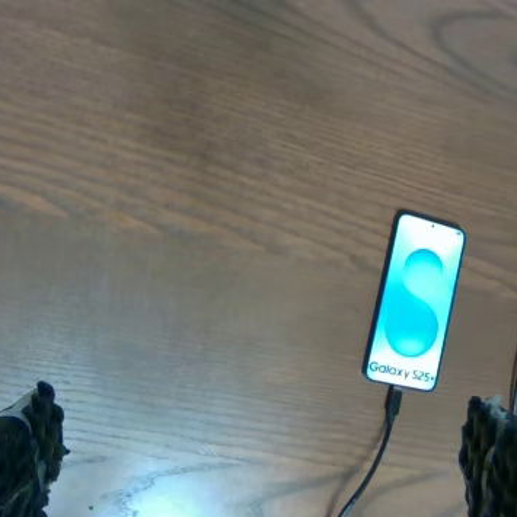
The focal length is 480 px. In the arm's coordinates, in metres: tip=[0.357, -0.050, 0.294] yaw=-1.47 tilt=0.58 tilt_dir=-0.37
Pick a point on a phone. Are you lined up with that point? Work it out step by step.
Phone: at (402, 358)
Spot straight below the gripper: (157, 323)
Gap right in the image ~ 0.222 m
Gap up in the image ~ -0.033 m
Image right, in the arm's axes = (cos(yaw), sin(yaw)) = (cos(-1.47), sin(-1.47)) = (0.101, -0.995)
Image up, in the arm's axes = (-sin(yaw), cos(yaw)) = (0.995, 0.101)
Move = gap right * image right + gap up * image up = 0.222 * (0.101, -0.995) + (-0.033) * (0.995, 0.101) = (-0.010, -0.224) m
New position = tip + move = (0.357, -0.050) + (-0.010, -0.224) = (0.347, -0.274) m
Length of the move = sqrt((-0.010)**2 + (-0.224)**2) = 0.224 m
Lined up (within 0.02 m)? 0.224 >= 0.02, so no
